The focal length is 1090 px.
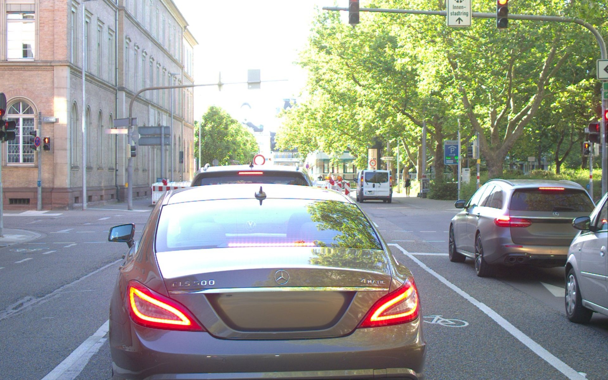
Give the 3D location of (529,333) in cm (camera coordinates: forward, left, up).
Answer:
(1055, -221, -143)

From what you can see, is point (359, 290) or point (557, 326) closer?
point (359, 290)

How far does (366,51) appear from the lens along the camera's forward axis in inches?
2782

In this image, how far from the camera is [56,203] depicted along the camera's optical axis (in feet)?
145

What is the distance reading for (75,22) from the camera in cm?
4423

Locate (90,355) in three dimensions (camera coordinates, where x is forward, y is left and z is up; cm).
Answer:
(920, 180, -142)

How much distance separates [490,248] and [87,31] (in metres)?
34.3

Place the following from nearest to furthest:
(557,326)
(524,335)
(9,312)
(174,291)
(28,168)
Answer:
(174,291) → (524,335) → (557,326) → (9,312) → (28,168)

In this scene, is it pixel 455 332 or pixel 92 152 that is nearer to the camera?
pixel 455 332

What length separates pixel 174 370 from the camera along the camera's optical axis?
221 inches

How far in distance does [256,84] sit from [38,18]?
968 cm

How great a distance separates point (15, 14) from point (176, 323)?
40953 millimetres

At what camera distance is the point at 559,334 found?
1058cm

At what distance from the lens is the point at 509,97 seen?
52.0 meters

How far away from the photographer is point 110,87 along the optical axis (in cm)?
5180

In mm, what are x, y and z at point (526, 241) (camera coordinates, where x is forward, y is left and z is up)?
(15324, -3171, -775)

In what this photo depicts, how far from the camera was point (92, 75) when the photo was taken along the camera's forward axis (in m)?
44.5

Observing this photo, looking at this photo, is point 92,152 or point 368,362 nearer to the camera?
point 368,362

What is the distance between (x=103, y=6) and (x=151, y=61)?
13806 mm

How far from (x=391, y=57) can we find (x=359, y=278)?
60093 millimetres

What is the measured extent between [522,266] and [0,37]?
1308 inches

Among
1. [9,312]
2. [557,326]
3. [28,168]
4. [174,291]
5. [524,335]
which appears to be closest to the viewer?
[174,291]

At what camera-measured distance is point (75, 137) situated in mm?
44281
